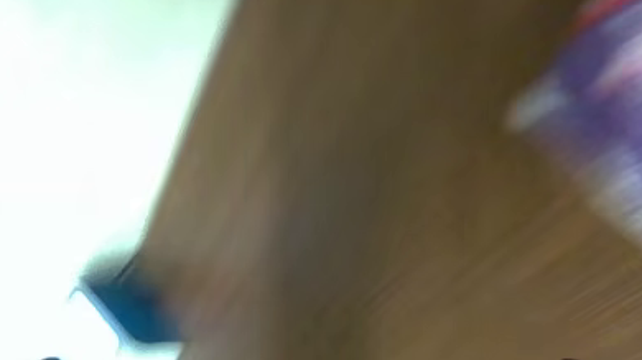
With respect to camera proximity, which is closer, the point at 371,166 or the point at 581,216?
the point at 581,216

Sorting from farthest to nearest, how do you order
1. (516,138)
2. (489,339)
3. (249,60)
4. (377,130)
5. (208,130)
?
(208,130) → (249,60) → (377,130) → (489,339) → (516,138)

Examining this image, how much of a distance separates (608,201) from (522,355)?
8.8 cm

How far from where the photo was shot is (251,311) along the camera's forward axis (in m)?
0.465

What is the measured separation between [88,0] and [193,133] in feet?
0.490

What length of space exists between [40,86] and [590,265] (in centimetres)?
43.7

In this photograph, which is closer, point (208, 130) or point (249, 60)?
point (249, 60)

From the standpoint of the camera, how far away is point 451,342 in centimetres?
29.4

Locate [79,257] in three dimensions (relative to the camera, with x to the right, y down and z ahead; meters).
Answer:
(-0.276, 0.089, 0.598)

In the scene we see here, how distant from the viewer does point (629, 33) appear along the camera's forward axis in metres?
0.209

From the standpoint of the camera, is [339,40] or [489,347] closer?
[489,347]

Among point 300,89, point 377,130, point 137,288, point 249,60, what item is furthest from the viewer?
point 137,288

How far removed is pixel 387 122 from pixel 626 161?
132 millimetres

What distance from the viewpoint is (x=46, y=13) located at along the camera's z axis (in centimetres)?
42.0

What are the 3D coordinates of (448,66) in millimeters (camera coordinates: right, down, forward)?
(65, -58, 278)

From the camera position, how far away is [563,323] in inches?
9.56

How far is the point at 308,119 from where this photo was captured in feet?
1.222

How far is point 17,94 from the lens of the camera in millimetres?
449

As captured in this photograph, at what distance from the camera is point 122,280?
0.641m

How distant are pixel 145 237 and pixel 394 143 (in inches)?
16.18

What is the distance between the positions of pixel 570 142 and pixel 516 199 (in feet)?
0.123

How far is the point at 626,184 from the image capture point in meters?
0.216

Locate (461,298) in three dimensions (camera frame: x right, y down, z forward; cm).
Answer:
(7.5, 6.3, 28.6)
